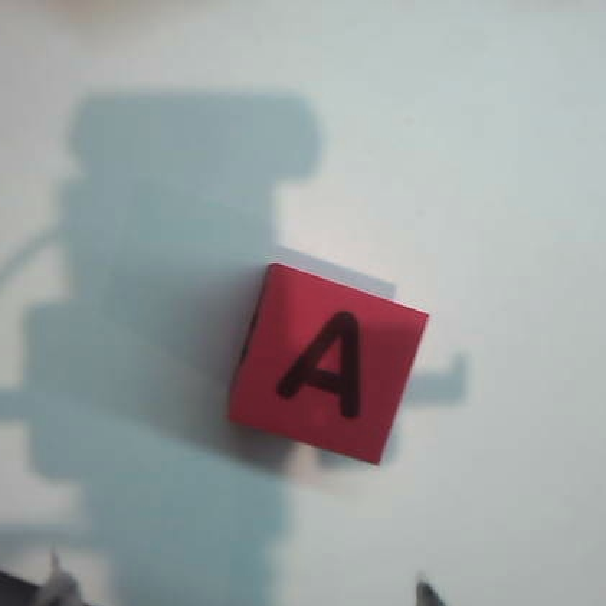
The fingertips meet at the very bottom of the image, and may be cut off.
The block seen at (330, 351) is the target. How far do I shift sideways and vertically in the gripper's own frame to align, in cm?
Right 1.4cm; down 2.6cm.
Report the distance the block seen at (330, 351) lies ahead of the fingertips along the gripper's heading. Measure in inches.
4.3in.
